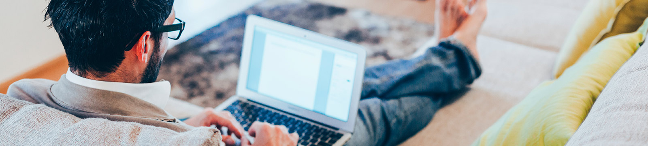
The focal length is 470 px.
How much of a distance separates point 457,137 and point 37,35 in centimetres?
198

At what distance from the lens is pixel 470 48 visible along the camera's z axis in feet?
4.98

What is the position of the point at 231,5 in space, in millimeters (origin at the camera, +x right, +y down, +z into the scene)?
(-595, -438, 3035)

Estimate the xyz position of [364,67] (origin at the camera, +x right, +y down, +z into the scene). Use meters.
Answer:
(0.09, -0.01, 1.09)

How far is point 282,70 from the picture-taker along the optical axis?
1203 millimetres

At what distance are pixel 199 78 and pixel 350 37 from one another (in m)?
0.88

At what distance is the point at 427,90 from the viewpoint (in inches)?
53.9

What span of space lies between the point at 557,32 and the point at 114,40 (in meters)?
1.60

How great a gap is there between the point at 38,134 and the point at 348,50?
66cm

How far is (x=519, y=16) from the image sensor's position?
1.91 metres

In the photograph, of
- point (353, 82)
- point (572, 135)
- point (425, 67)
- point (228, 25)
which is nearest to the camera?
point (572, 135)

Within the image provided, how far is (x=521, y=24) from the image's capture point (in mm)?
1847

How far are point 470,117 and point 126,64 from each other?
900mm

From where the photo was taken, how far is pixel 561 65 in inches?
53.4

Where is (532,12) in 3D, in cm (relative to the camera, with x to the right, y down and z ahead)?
(86, -25, 193)

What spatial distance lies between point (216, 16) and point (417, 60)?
68.2 inches

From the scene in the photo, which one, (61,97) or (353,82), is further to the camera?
(353,82)

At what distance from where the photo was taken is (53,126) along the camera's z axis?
630 millimetres

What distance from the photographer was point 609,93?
748mm

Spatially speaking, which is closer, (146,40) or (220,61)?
(146,40)

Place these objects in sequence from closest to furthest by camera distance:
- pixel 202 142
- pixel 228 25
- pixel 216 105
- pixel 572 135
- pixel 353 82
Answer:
pixel 202 142, pixel 572 135, pixel 353 82, pixel 216 105, pixel 228 25

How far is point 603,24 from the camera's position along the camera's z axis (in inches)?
51.2

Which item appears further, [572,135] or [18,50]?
[18,50]
